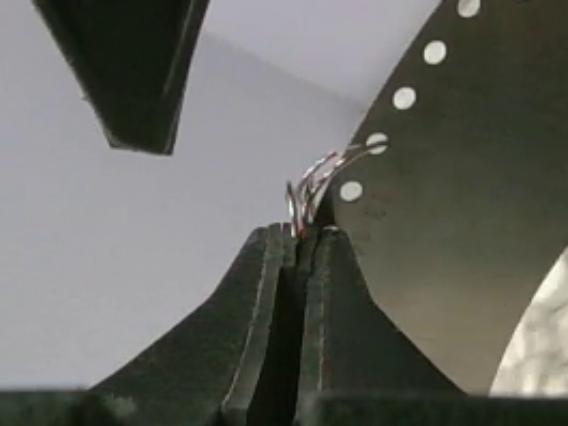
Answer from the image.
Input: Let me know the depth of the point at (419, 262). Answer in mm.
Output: 155 mm
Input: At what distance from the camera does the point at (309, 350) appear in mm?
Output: 93 mm
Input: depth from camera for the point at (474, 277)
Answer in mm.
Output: 161 mm
